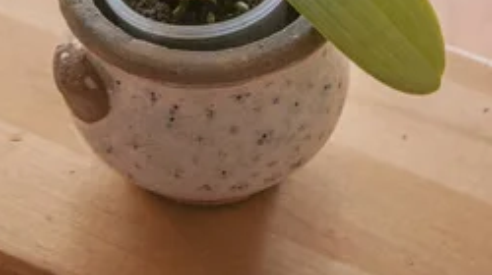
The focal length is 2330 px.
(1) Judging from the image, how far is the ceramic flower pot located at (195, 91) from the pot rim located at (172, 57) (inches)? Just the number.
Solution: 0.6
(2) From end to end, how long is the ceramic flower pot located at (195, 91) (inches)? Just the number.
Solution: 4.1
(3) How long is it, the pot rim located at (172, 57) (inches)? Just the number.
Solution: 3.6
